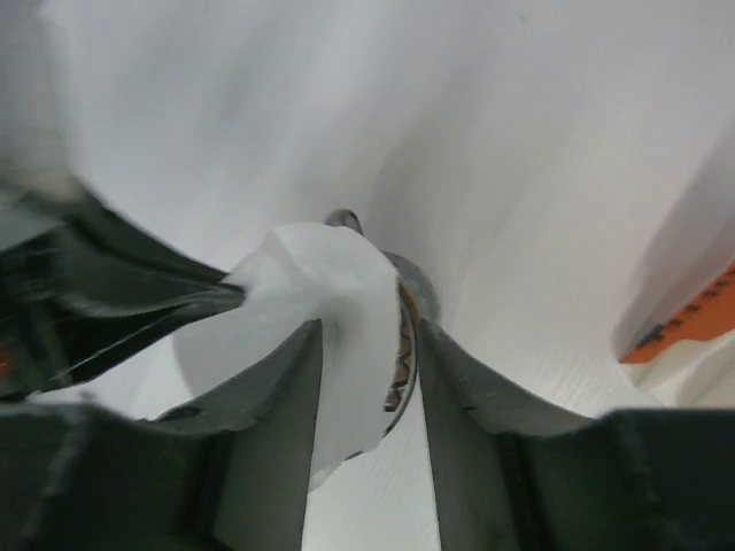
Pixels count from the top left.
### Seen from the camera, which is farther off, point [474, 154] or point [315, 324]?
Point [474, 154], I'd say.

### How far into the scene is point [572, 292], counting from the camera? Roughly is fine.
It's about 340 mm away.

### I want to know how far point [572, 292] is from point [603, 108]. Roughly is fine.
About 142 mm.

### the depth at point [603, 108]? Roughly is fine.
It's roughly 339 mm from the lens.

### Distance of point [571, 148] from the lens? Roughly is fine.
343 mm from the camera.

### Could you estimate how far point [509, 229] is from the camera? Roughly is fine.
Looks like 351 mm.

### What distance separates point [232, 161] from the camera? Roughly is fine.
401 mm from the camera.

